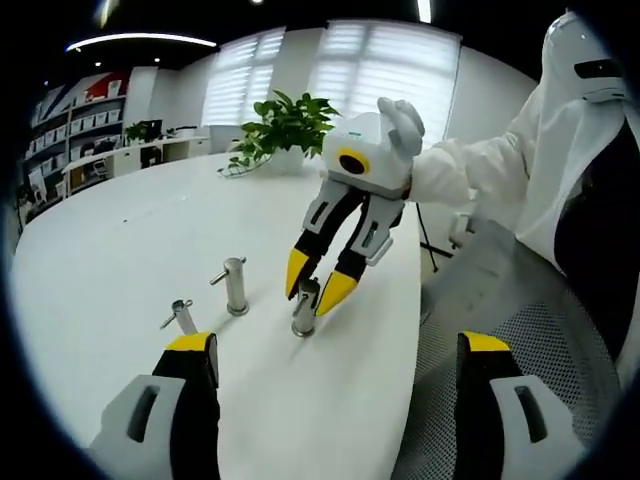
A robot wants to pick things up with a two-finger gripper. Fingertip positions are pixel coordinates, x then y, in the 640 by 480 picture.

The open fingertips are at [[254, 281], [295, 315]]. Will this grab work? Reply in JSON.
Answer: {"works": false, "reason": "finger_hits_object"}

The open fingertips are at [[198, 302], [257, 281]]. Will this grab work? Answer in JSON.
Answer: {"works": true}

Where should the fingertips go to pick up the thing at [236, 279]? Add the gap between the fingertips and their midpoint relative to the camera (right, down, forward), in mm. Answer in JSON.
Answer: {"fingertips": [[197, 305], [254, 275]], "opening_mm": 76, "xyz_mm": [-109, 47, 195]}

